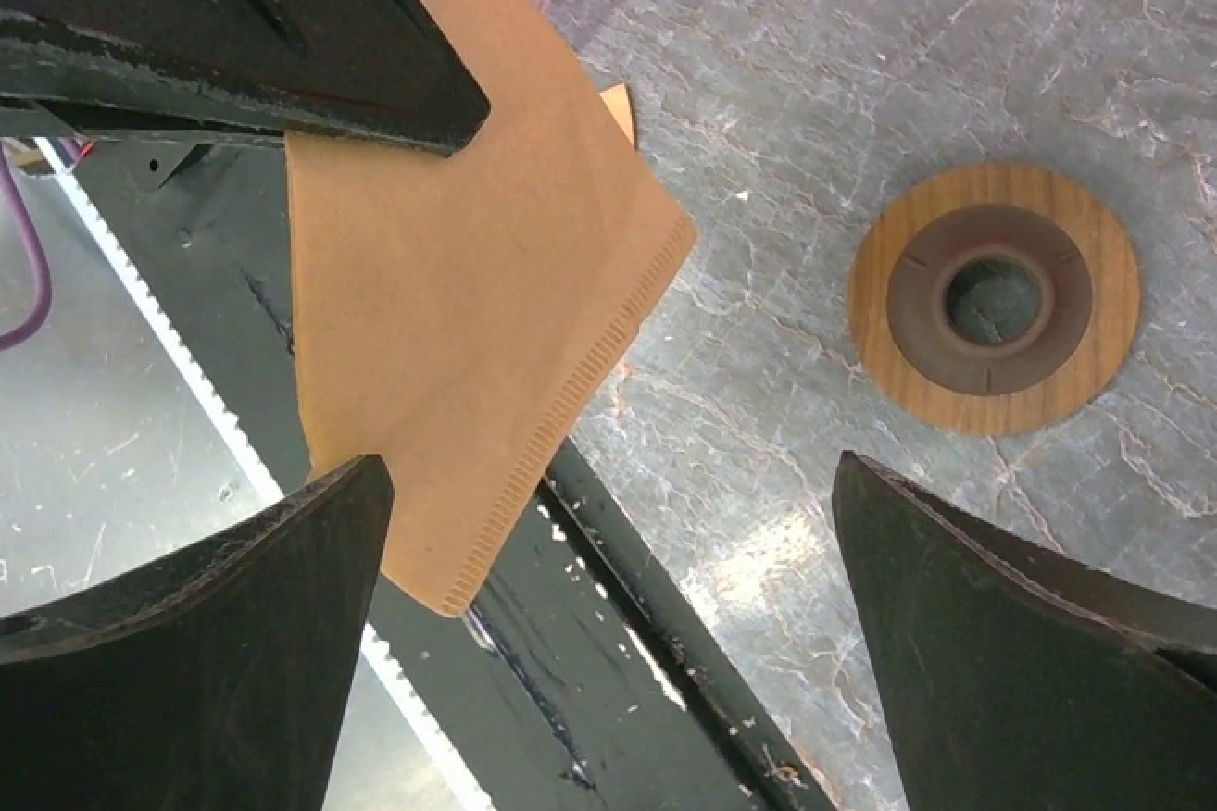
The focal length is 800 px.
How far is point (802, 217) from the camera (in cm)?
32.1
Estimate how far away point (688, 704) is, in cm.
35.2
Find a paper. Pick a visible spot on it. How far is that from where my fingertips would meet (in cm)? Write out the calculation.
Where the fingertips would meet: at (608, 474), depth: about 14.9 cm
Paper: at (488, 258), depth: about 16.0 cm
Forward = object depth - fingertip depth = 16.0 - 14.9 = 1.1 cm
Right of the fingertips: about -2.4 cm
Down from the fingertips: about -4.2 cm
Distance = sqrt(forward^2 + right^2 + down^2) = sqrt(1.1^2 + (-2.4)^2 + (-4.2)^2) = 5.0 cm
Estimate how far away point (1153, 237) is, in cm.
28.5
